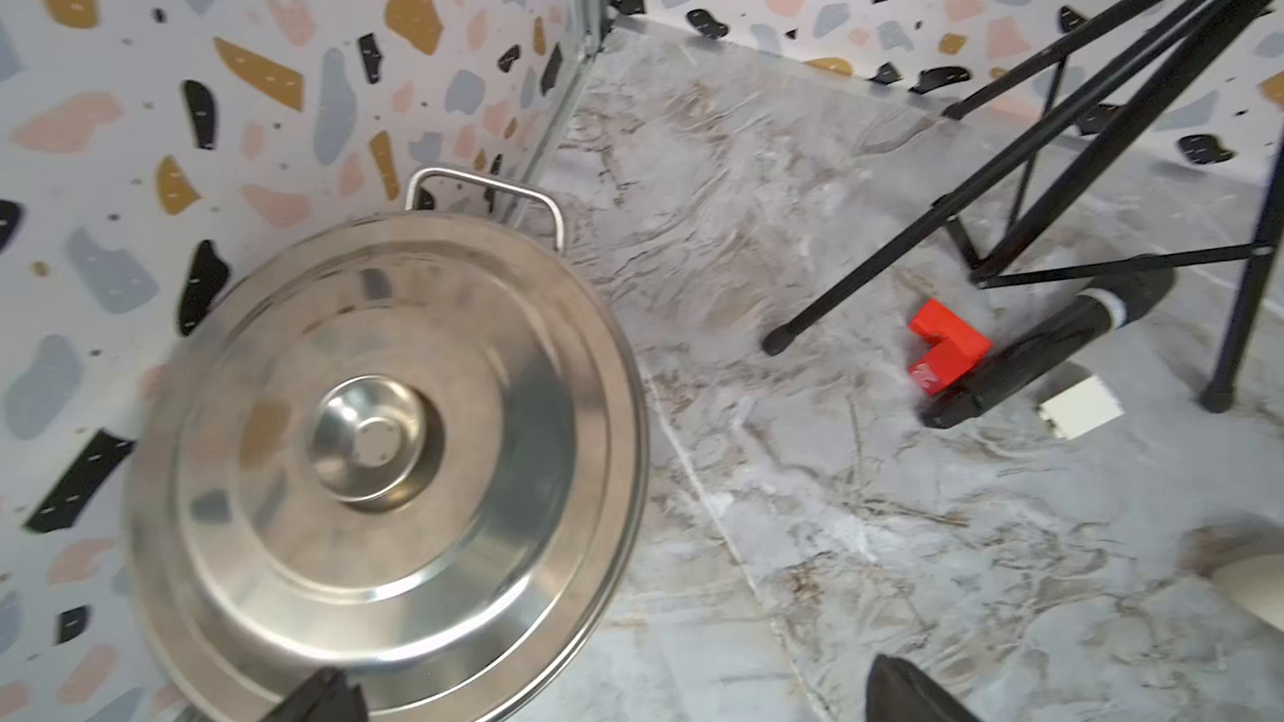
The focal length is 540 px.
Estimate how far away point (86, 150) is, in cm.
23.8
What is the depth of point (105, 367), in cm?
27.4
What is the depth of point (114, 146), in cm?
24.7
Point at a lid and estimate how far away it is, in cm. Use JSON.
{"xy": [487, 485], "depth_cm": 25.8}
